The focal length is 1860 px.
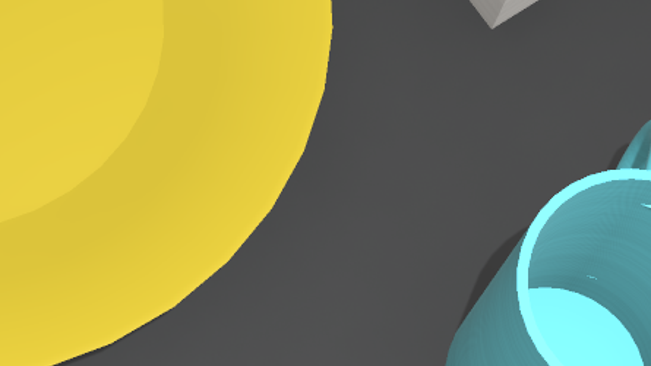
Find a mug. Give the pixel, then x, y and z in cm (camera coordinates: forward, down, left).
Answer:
[612,316], at (61.8, 4.5, -9.6)

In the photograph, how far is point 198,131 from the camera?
61.6 centimetres

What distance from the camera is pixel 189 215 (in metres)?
0.600

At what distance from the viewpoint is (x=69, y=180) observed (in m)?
0.612

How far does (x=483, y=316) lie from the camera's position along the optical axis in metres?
0.550

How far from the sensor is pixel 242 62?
24.55 inches

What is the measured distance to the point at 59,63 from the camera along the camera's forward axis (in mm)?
625

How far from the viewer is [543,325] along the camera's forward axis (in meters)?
0.614

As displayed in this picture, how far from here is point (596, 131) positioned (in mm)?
645
